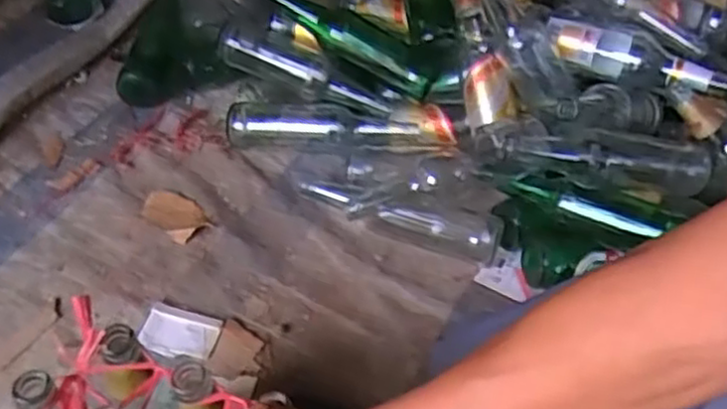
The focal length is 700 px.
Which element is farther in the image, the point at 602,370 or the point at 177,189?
the point at 177,189

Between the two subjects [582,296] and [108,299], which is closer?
[582,296]

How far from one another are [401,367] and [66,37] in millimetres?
723

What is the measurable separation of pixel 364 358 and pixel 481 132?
0.32 metres

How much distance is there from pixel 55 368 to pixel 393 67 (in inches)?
21.90

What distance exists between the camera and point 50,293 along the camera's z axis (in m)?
0.83

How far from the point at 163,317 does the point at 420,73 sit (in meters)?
0.47

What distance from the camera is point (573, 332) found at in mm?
309

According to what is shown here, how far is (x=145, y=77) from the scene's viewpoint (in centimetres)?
98.9

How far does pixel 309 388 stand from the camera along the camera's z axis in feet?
2.53

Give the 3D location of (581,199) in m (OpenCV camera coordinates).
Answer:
(0.257, -0.006, 0.822)

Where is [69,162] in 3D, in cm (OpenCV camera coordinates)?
(-40.4, -5.8, 95.8)

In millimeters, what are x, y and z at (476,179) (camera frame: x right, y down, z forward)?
(147, -33, 909)

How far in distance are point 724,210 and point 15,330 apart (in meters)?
0.76

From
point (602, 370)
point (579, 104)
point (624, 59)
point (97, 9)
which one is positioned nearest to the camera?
point (602, 370)

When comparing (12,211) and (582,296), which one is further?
(12,211)

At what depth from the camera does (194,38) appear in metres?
1.07

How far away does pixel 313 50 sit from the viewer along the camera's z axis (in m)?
0.97

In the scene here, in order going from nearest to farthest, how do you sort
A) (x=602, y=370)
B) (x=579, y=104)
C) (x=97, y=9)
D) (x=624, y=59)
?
(x=602, y=370), (x=579, y=104), (x=624, y=59), (x=97, y=9)

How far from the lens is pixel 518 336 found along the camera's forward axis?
1.089ft

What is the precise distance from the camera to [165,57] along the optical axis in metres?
1.01

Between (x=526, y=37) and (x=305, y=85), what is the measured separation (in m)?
0.30

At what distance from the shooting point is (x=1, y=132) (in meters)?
0.97
